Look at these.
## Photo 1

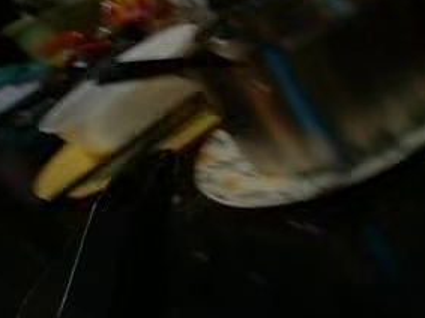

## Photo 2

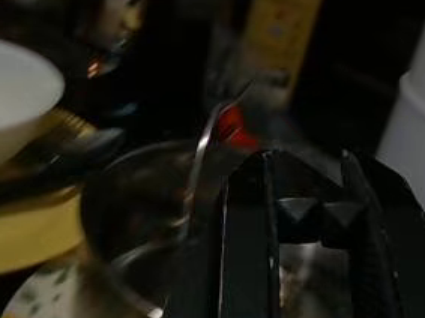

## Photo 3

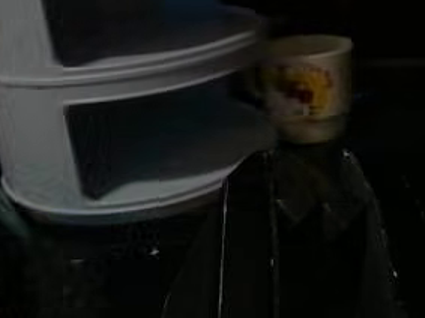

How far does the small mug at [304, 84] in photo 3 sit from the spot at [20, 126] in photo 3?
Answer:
228 mm.
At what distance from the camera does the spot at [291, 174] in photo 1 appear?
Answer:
318 mm.
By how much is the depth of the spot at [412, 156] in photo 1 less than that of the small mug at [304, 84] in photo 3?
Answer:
223 mm.
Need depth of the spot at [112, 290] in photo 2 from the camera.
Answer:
237 mm.
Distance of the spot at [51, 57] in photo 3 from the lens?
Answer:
404 mm.
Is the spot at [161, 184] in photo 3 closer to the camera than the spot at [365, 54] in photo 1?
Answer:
No.
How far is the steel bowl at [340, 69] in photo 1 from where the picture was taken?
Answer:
284 mm.
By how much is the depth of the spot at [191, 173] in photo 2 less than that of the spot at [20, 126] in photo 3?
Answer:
119 mm.
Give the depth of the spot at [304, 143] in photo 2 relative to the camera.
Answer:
520 mm.
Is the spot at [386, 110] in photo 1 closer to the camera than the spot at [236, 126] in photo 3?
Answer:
Yes.
